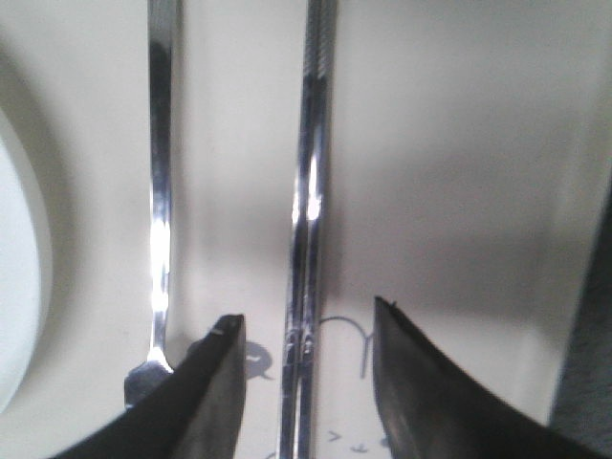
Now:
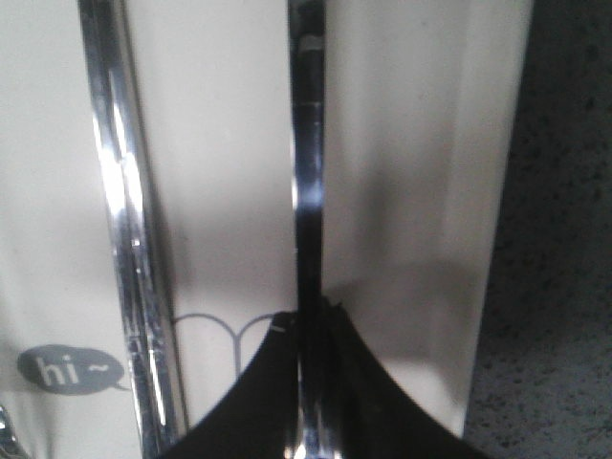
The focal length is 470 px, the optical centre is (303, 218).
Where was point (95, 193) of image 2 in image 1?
[281, 217]
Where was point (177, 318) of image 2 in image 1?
[324, 320]
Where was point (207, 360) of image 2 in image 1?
[342, 356]
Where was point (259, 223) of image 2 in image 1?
[400, 248]
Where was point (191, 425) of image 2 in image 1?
[319, 412]
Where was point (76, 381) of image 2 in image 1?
hidden
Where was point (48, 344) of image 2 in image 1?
hidden
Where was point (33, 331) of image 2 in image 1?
[209, 322]
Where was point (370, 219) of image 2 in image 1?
[486, 251]
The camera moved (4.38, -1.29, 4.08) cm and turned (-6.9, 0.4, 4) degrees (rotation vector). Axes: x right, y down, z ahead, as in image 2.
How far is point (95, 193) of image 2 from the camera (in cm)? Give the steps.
In image 1: (281, 217)
Lens distortion: small
Corrected for the turn = (281, 217) rotated by (6.9, -0.4, -4) degrees = (276, 162)
Shift in x = 276 - 95 = 181 px
Pixels from centre = 276 - 303 = -27 px
Depth = (focal length × move right - pixels from centre × move ahead) / shift = (470 × 4.38 - (-27) × 4.08) / 181 = (2058.6 - (-110.16)) / 181 = 2168.76 / 181 = 12.0 cm
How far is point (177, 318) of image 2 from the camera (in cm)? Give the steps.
In image 1: (324, 320)
Lens distortion: small
Corrected for the turn = (324, 320) rotated by (6.9, -0.4, -4) degrees = (325, 260)
Shift in x = 325 - 177 = 148 px
Pixels from centre = 325 - 303 = 22 px
Depth = (focal length × move right - pixels from centre × move ahead) / shift = (470 × 4.38 - 22 × 4.08) / 148 = (2058.6 - 89.76) / 148 = 1968.84 / 148 = 13.3 cm
